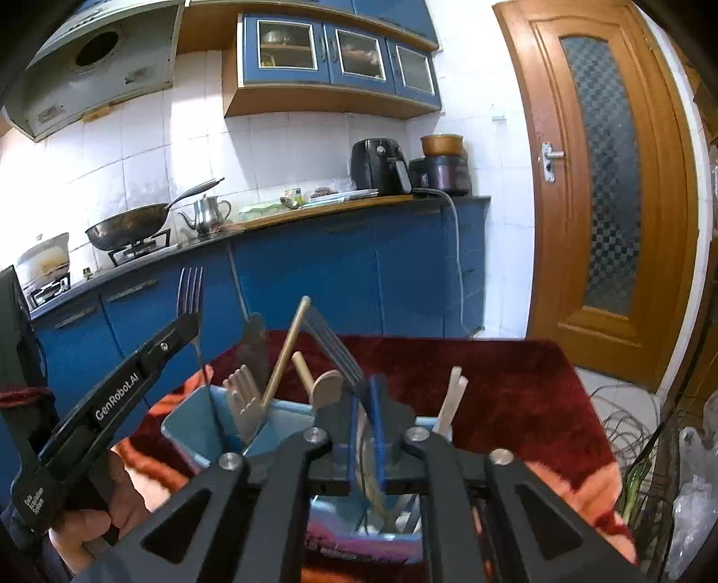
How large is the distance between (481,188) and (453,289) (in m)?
0.579

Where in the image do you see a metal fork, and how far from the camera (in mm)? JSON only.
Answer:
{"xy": [191, 292], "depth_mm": 175}

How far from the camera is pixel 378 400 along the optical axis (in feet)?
0.330

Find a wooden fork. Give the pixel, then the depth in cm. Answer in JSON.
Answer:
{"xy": [242, 398], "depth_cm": 15.0}

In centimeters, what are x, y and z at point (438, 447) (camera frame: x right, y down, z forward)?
(2.3, 3.9, 7.1)

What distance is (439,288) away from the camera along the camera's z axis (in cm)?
119.4

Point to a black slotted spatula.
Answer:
(334, 347)

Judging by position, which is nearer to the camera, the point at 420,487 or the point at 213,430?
the point at 420,487

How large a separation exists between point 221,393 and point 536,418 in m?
0.308

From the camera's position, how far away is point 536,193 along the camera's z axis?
0.974 m

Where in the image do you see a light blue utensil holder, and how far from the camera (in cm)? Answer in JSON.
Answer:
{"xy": [188, 425], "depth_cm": 17.5}

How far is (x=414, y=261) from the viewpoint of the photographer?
1056mm

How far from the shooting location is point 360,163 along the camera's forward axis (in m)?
1.095

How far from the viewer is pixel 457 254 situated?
120.8cm

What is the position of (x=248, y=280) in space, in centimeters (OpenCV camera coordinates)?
(-29.8, -8.4, 69.3)

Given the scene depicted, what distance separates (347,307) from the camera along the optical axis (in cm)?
91.7

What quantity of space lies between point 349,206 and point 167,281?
54.5cm

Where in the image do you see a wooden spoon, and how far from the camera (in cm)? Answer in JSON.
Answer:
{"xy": [327, 385], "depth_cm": 13.8}

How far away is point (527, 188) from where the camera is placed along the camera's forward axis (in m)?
1.042

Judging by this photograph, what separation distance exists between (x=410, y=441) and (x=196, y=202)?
1.148 metres

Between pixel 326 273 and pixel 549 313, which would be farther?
pixel 549 313

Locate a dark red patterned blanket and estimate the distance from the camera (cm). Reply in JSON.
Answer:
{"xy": [515, 381], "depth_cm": 29.8}

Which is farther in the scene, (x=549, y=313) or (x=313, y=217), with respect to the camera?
(x=549, y=313)
